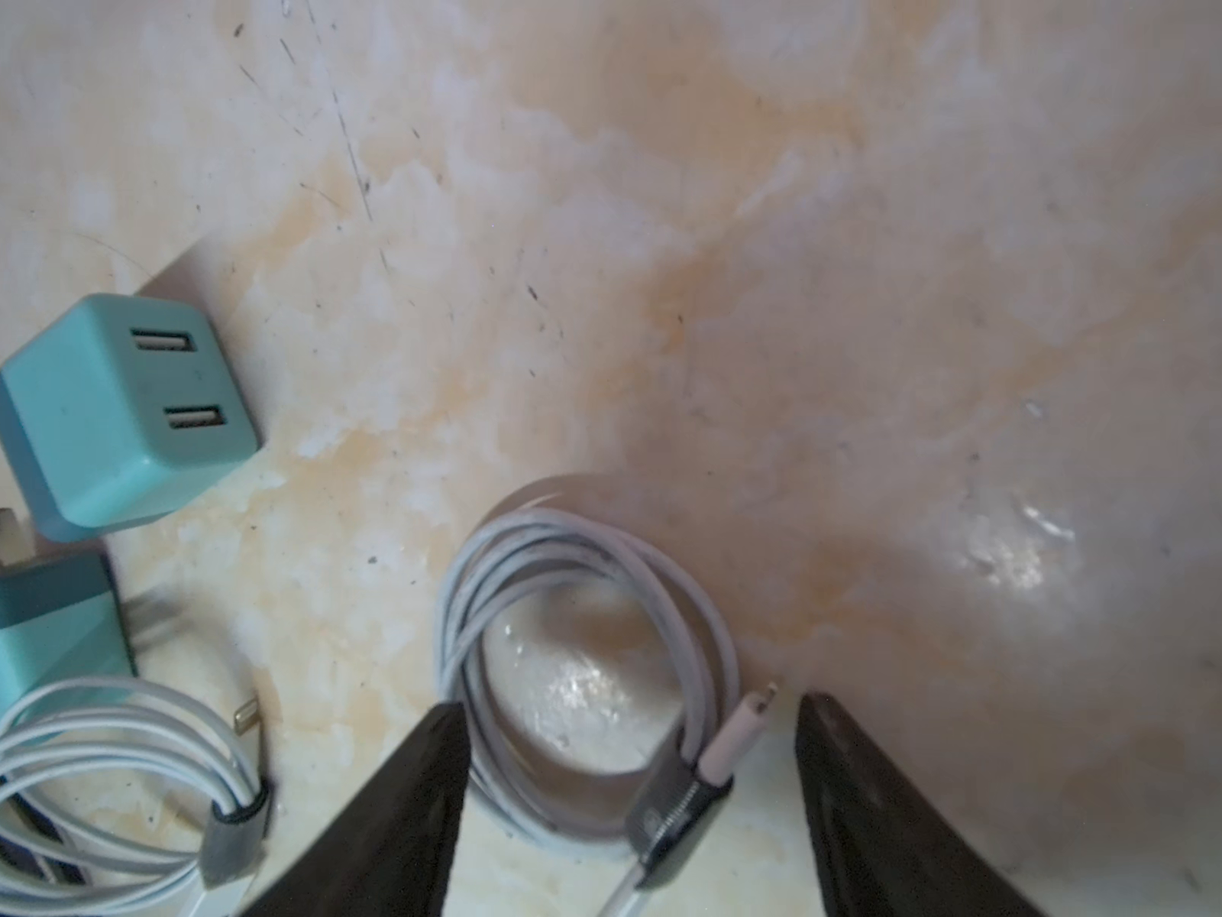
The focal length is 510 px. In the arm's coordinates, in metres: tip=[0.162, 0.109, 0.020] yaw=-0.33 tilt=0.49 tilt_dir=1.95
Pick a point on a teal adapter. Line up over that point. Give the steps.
Teal adapter: pixel (117, 413)
Going straight down, the gripper lands at: (651, 703)
Gap right in the image ≈ -0.114 m
Gap up in the image ≈ 0.056 m
Image right, in the arm's axes = (cos(yaw), sin(yaw)) = (cos(-0.33), sin(-0.33)) = (0.946, -0.324)
Image up, in the arm's axes = (-sin(yaw), cos(yaw)) = (0.324, 0.946)
Move = gap right × image right + gap up × image up = -0.114 × (0.946, -0.324) + 0.056 × (0.324, 0.946) = (-0.090, 0.090) m
Goal = tip + move = (0.162, 0.109) + (-0.090, 0.090) = (0.072, 0.199) m
Length of the move = √((-0.090)² + 0.090²) = 0.127 m
Lined up before moving (within 0.02 m)? 0.127 ≥ 0.02, so no
